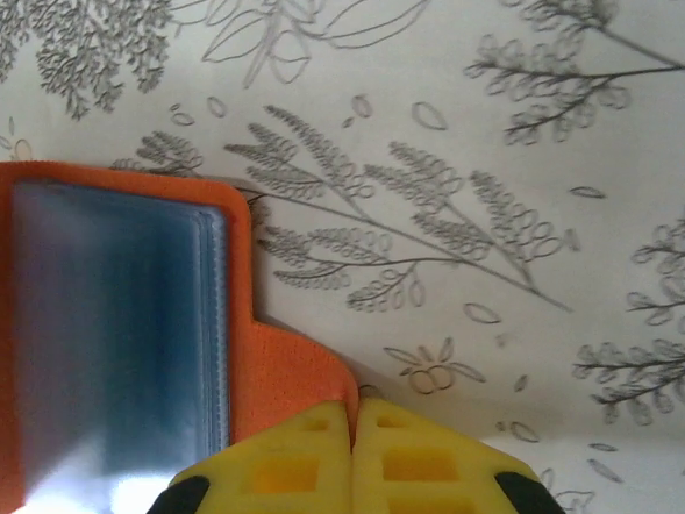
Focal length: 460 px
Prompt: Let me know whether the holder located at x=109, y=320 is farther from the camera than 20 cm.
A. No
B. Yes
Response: A

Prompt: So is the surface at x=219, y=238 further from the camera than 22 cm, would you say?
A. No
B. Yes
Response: A

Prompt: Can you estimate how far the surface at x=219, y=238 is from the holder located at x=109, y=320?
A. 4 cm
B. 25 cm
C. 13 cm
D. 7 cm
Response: A

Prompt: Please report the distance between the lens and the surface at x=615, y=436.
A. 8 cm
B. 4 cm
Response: A

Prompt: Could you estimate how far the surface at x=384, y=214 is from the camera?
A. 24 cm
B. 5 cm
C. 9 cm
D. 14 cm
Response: C

